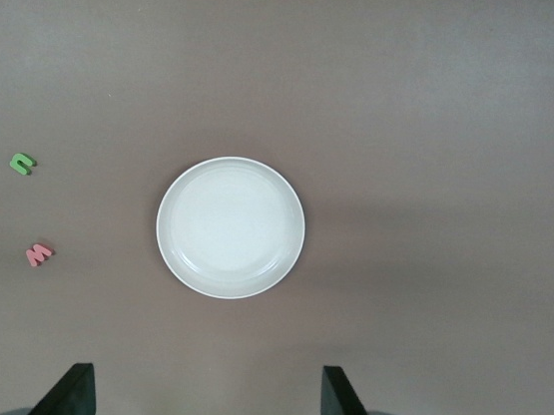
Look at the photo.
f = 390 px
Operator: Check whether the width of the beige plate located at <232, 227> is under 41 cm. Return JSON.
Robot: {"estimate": true}
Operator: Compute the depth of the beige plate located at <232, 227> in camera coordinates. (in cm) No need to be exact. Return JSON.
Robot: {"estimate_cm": 54}
